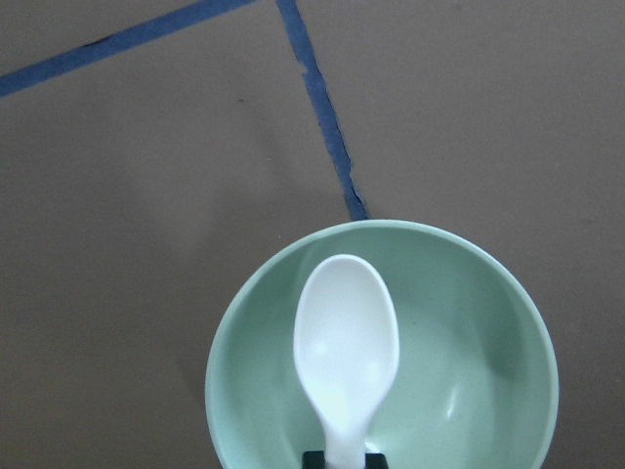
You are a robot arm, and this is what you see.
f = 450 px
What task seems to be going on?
Moving a spoon at a bowl
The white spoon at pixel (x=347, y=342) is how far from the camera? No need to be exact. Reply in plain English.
I'd say 16 centimeters.
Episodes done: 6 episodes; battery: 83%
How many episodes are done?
6 episodes
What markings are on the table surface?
Blue lines that look like tape run across the grey-brown surface.
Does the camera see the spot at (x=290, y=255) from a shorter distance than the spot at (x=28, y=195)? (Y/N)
Y
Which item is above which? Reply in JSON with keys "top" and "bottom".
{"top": "white spoon", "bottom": "pale green bowl"}
